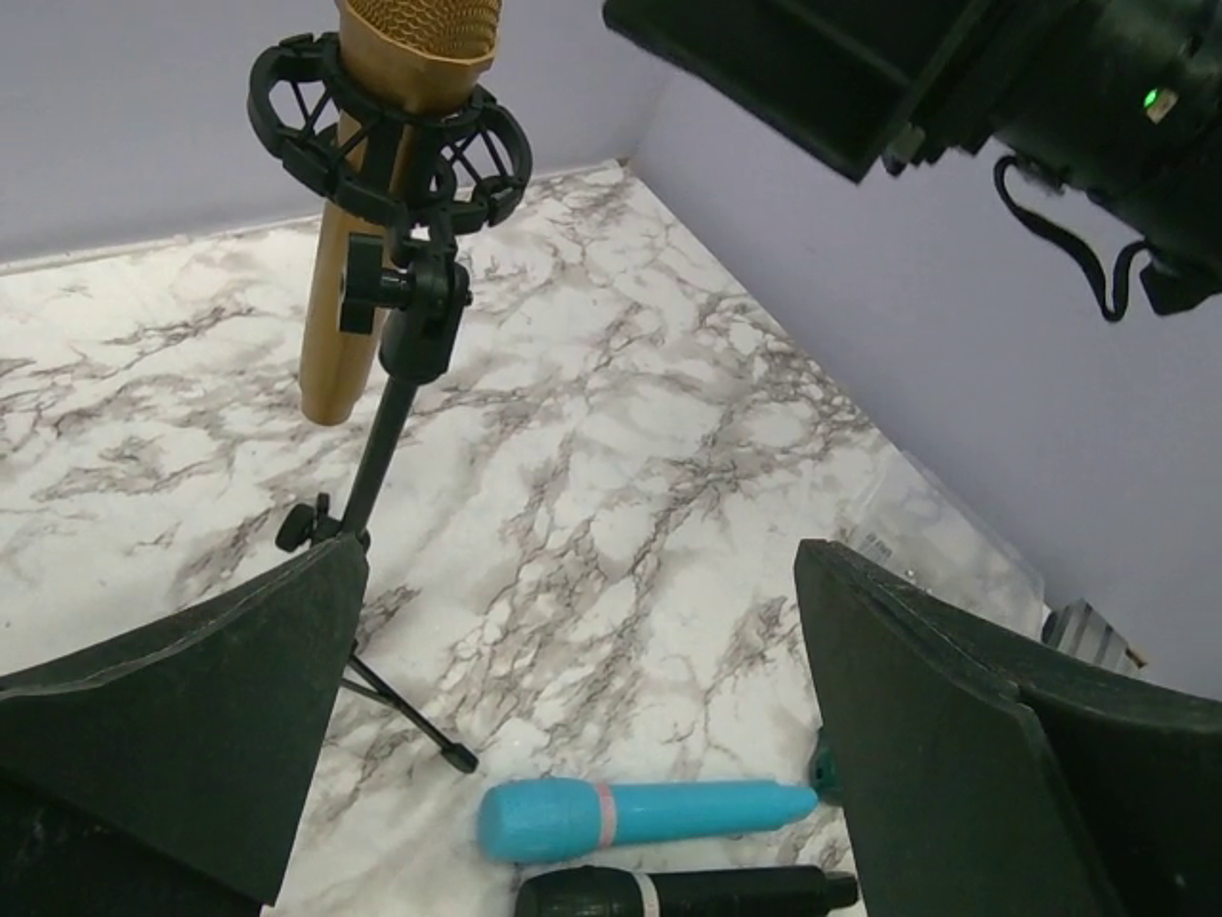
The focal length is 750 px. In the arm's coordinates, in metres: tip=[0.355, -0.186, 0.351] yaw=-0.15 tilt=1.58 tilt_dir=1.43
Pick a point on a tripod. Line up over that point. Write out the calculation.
Tripod: at (426, 287)
Spot straight below the gripper: (337, 885)
Gap right in the picture ≈ -0.043 m, ignoring height (the point only appears right of the landing spot because of the viewpoint)
Gap up in the picture ≈ 0.089 m
Picture right, in the arm's axes = (cos(yaw), sin(yaw)) = (cos(-0.15), sin(-0.15)) = (0.989, -0.149)
Picture up, in the arm's axes = (-sin(yaw), cos(yaw)) = (0.149, 0.989)
Move = gap right × picture right + gap up × picture up = -0.043 × (0.989, -0.149) + 0.089 × (0.149, 0.989) = (-0.029, 0.094) m
Target = tip + move = (0.355, -0.186) + (-0.029, 0.094) = (0.326, -0.092) m
Distance to move = √((-0.029)² + 0.094²) = 0.098 m
Lined up before the move (within 0.02 m)? 0.098 ≥ 0.02, so no
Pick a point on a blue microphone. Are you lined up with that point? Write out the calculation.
Blue microphone: at (554, 820)
Spot straight below the gripper: (337, 885)
Gap right in the picture ≈ 0.102 m
Gap up in the picture ≈ 0.035 m
Picture right, in the arm's axes = (cos(yaw), sin(yaw)) = (cos(-0.15), sin(-0.15)) = (0.989, -0.149)
Picture up, in the arm's axes = (-sin(yaw), cos(yaw)) = (0.149, 0.989)
Move = gap right × picture right + gap up × picture up = 0.102 × (0.989, -0.149) + 0.035 × (0.149, 0.989) = (0.106, 0.019) m
Target = tip + move = (0.355, -0.186) + (0.106, 0.019) = (0.461, -0.167) m
Distance to move = √(0.106² + 0.019²) = 0.108 m
Lined up (within 0.02 m)? 0.108 ≥ 0.02, so no
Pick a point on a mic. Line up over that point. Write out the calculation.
Mic: at (417, 56)
Spot straight below the gripper: (337, 885)
Gap right in the picture ≈ -0.064 m, ignoring height (the point only appears right of the landing spot because of the viewpoint)
Gap up in the picture ≈ 0.149 m
Picture right, in the arm's axes = (cos(yaw), sin(yaw)) = (cos(-0.15), sin(-0.15)) = (0.989, -0.149)
Picture up, in the arm's axes = (-sin(yaw), cos(yaw)) = (0.149, 0.989)
Move = gap right × picture right + gap up × picture up = -0.064 × (0.989, -0.149) + 0.149 × (0.149, 0.989) = (-0.041, 0.157) m
Target = tip + move = (0.355, -0.186) + (-0.041, 0.157) = (0.314, -0.029) m
Distance to move = √((-0.041)² + 0.157²) = 0.162 m
Lined up before the move (within 0.02 m)? 0.162 ≥ 0.02, so no
